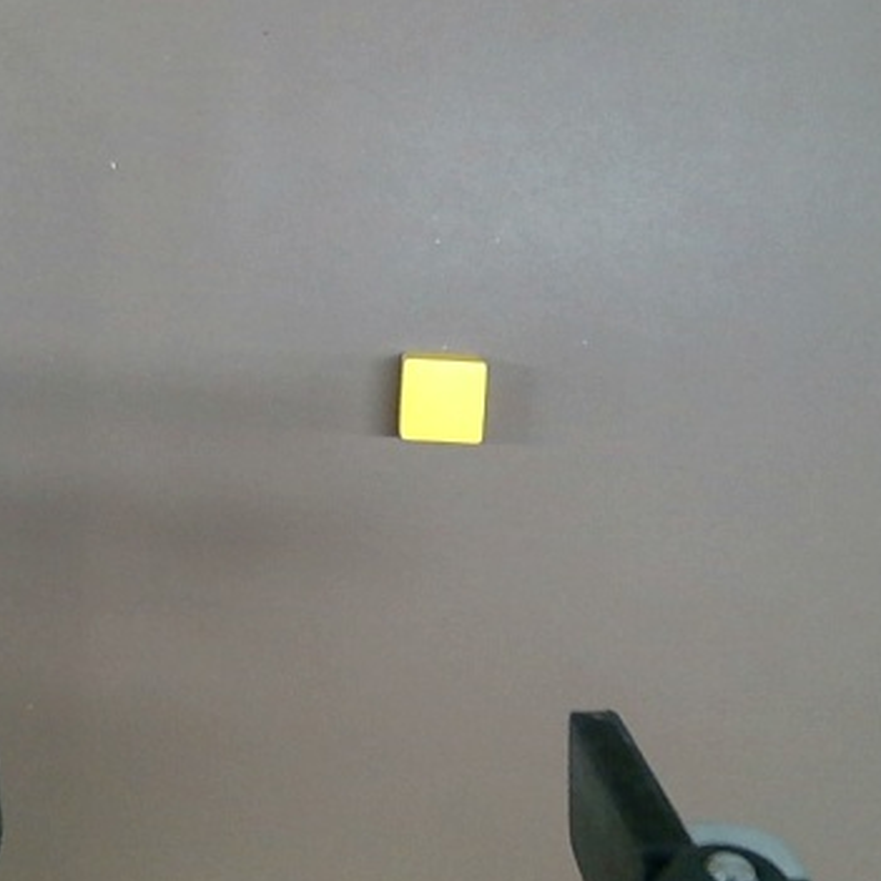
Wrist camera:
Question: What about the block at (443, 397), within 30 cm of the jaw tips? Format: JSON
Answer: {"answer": false}

